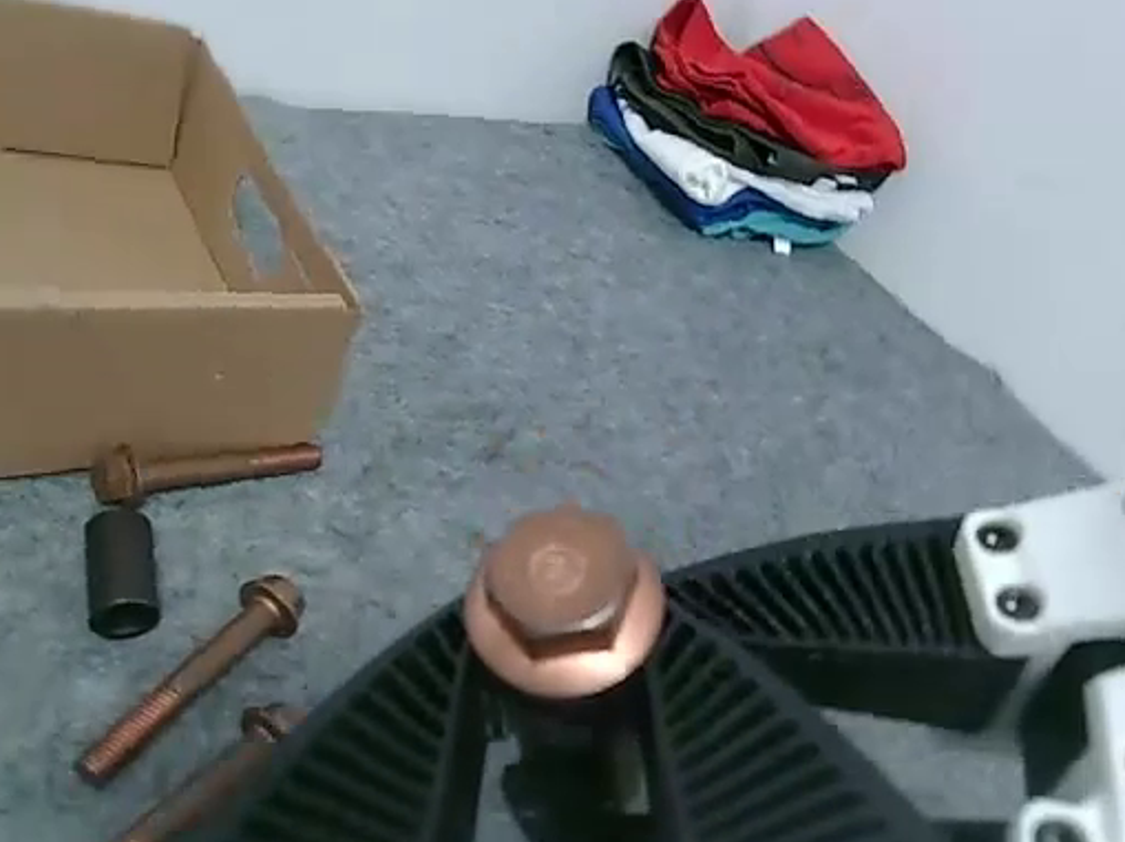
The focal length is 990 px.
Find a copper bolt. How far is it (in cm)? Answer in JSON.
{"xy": [275, 606], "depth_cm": 29.7}
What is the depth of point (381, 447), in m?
0.384
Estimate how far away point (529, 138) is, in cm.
65.9
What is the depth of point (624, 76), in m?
0.683
